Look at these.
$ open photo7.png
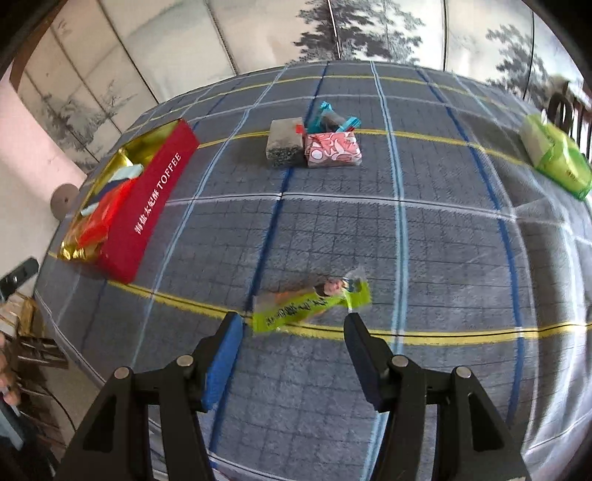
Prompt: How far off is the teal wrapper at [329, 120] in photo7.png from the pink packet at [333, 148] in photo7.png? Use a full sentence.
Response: In the real scene, the pink packet at [333, 148] in photo7.png and the teal wrapper at [329, 120] in photo7.png are separated by 5.0 centimeters, point to point.

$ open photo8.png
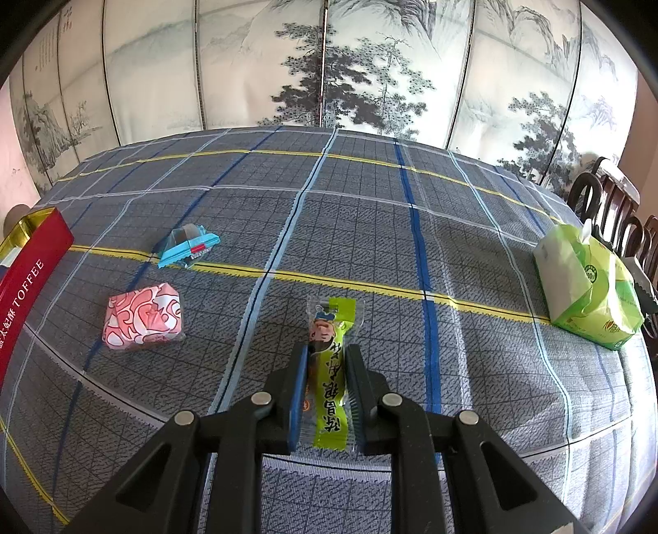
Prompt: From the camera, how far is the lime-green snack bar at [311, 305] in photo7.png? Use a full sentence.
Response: The estimated depth of the lime-green snack bar at [311, 305] in photo7.png from the camera is 13.4 centimeters.

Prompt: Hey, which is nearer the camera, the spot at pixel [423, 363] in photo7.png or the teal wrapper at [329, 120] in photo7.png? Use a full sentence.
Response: From the camera's viewpoint, the closer of the spot at pixel [423, 363] in photo7.png and the teal wrapper at [329, 120] in photo7.png is the spot at pixel [423, 363] in photo7.png.

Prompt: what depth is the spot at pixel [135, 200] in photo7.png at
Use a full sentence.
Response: Looking through the camera, the spot at pixel [135, 200] in photo7.png is about 19.5 centimeters away.

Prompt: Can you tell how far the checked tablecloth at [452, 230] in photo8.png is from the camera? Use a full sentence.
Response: The distance from the camera to the checked tablecloth at [452, 230] in photo8.png is 21.1 centimeters.

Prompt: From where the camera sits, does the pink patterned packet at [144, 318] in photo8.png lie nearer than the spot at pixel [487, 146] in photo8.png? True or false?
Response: True

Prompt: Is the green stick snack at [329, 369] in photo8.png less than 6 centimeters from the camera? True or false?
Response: False

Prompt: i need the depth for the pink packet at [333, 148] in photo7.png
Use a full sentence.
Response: From where the picture was taken, the pink packet at [333, 148] in photo7.png is about 18.6 centimeters away.

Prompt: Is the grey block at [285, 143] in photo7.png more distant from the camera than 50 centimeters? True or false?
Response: False

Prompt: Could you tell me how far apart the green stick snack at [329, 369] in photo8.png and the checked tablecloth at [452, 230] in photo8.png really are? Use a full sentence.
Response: A string stretched from the green stick snack at [329, 369] in photo8.png to the checked tablecloth at [452, 230] in photo8.png would measure 17.9 centimeters.

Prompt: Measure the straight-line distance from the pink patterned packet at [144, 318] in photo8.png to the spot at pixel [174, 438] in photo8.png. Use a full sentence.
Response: In the real scene, the pink patterned packet at [144, 318] in photo8.png and the spot at pixel [174, 438] in photo8.png are separated by 8.2 centimeters, point to point.

